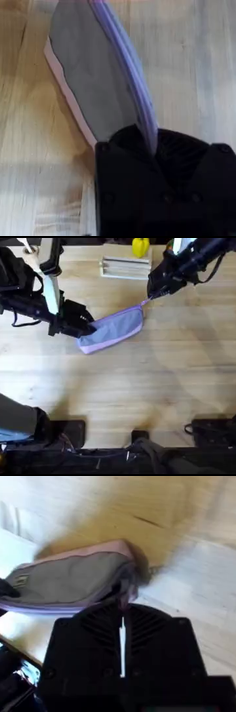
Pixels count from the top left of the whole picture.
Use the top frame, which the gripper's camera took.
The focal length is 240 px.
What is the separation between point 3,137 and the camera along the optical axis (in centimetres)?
24.9

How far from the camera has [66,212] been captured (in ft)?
0.803

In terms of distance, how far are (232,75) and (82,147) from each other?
229 millimetres

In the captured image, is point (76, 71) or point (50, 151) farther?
point (50, 151)

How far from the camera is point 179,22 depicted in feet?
1.148

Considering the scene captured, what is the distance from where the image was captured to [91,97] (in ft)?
0.673

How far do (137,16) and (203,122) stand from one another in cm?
16.7

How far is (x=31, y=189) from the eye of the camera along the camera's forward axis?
242 millimetres

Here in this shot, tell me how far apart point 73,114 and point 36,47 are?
0.319ft

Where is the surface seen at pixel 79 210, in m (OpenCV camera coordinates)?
(-0.041, 0.098, 0.248)

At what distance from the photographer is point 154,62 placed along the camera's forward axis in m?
0.322

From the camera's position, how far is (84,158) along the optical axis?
0.265 metres

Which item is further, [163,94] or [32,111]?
[163,94]

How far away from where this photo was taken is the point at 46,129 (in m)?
0.263

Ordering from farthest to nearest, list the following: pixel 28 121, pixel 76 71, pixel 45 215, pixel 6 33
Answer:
pixel 6 33, pixel 28 121, pixel 45 215, pixel 76 71

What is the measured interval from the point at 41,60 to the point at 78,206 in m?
0.177

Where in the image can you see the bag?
(98, 72)

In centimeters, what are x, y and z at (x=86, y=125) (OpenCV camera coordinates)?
(-2.8, 0.7, 21.3)
